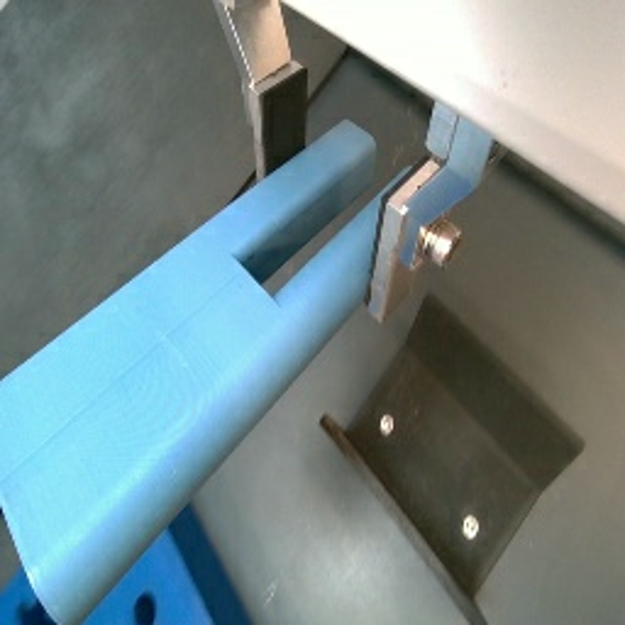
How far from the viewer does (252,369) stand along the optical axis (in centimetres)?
11.2

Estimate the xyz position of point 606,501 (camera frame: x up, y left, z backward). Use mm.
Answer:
(-93, -199, -251)

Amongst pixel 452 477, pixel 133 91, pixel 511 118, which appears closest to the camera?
pixel 511 118

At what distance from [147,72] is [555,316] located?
0.379 meters

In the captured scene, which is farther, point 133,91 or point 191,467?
point 133,91

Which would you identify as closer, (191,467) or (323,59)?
(191,467)

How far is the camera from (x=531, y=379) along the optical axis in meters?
0.282

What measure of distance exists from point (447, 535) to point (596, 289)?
178 millimetres

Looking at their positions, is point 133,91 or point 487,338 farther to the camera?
point 133,91

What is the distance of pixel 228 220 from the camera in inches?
5.44

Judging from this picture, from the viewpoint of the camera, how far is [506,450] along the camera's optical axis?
0.874 ft

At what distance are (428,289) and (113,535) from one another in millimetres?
281

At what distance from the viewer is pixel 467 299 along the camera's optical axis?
309mm

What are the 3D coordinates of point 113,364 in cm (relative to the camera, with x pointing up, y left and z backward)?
(-1.0, 5.2, -10.3)

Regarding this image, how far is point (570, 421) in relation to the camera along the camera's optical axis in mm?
268

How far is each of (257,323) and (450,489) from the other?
21.5 centimetres

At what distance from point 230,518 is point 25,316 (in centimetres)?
23.8

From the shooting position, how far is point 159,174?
36.7 centimetres

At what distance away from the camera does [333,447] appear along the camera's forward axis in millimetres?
309

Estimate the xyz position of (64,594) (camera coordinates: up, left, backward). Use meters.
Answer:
(-0.045, 0.052, -0.081)

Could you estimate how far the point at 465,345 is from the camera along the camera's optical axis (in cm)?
26.8

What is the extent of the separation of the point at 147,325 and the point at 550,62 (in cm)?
10.4

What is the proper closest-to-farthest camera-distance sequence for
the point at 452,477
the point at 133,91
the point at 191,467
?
1. the point at 191,467
2. the point at 452,477
3. the point at 133,91
